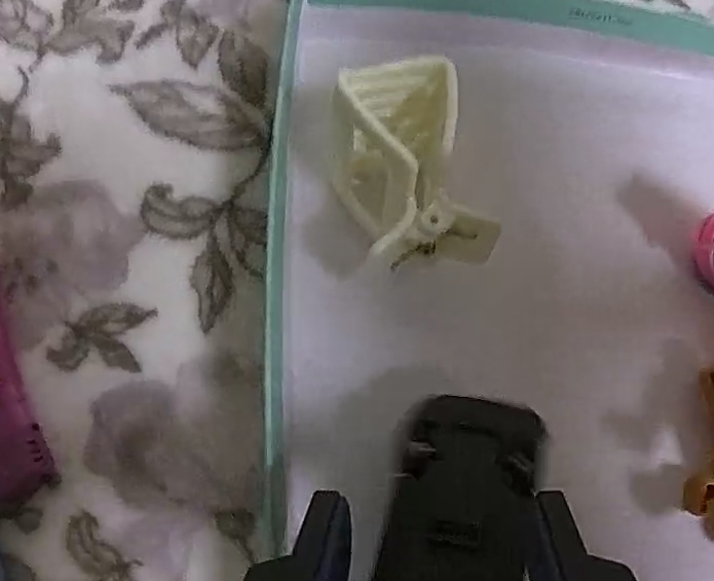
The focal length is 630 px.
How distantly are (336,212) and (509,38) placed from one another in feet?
0.332

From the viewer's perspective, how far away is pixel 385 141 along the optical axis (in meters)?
0.145

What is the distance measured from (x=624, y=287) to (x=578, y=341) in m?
0.026

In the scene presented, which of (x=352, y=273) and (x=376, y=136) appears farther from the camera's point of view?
(x=352, y=273)

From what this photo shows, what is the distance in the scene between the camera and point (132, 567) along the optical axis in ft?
0.491

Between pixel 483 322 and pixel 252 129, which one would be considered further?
pixel 252 129

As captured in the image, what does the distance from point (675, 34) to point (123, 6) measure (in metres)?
0.224

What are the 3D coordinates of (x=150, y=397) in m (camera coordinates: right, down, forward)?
(-0.058, 0.029, 0.169)

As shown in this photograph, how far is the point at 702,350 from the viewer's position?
18.2cm

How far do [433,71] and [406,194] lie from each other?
3.4 centimetres

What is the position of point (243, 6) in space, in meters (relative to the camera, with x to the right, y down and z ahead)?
(-0.047, -0.113, 0.233)

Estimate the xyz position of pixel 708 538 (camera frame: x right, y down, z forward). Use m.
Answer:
(0.104, 0.073, 0.157)

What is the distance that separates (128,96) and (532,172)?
0.476 feet

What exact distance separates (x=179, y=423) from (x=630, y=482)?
0.129 metres

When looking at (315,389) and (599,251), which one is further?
(599,251)

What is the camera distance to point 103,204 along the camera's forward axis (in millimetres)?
193

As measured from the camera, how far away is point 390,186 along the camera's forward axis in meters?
0.154

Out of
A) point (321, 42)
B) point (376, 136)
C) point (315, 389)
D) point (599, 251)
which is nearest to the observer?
point (376, 136)

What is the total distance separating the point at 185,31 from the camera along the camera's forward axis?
22.5 centimetres

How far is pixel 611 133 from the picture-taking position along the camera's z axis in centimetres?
21.5

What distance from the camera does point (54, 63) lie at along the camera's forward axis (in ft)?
0.715

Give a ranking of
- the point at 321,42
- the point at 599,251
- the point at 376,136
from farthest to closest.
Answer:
the point at 321,42 → the point at 599,251 → the point at 376,136

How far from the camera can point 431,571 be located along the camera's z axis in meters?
0.113
